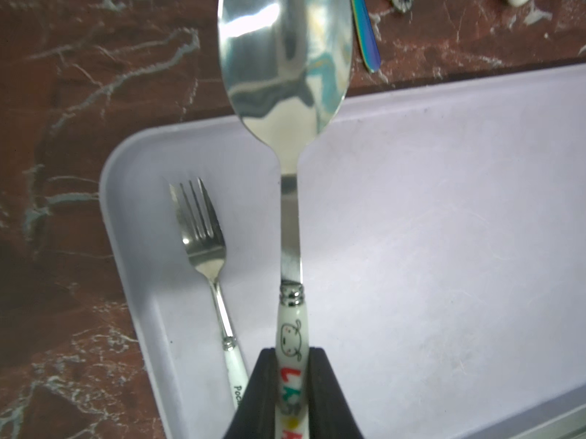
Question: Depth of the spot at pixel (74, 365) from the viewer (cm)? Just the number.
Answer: 15

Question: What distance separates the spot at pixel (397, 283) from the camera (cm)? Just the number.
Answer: 18

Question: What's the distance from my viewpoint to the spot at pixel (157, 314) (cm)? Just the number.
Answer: 15

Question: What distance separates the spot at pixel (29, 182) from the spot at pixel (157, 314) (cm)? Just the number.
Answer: 10

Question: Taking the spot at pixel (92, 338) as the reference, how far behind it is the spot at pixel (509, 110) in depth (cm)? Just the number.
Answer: 4

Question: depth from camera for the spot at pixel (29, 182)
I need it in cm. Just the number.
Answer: 13

